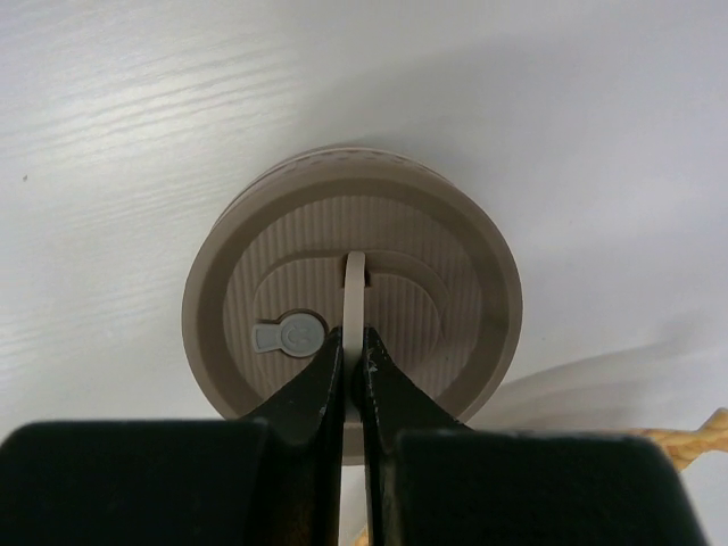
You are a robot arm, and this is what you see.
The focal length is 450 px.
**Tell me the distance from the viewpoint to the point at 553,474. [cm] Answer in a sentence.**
Seen from the camera, the point at 553,474 lies at a depth of 3.2 cm.

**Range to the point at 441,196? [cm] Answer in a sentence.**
Measured from the camera, the point at 441,196 is 13.4 cm away.

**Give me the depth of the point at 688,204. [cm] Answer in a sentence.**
Relative to the camera, the point at 688,204 sits at a depth of 21.3 cm.

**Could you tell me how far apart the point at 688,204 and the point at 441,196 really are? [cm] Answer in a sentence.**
distance from the point at 688,204 to the point at 441,196 is roughly 15.5 cm

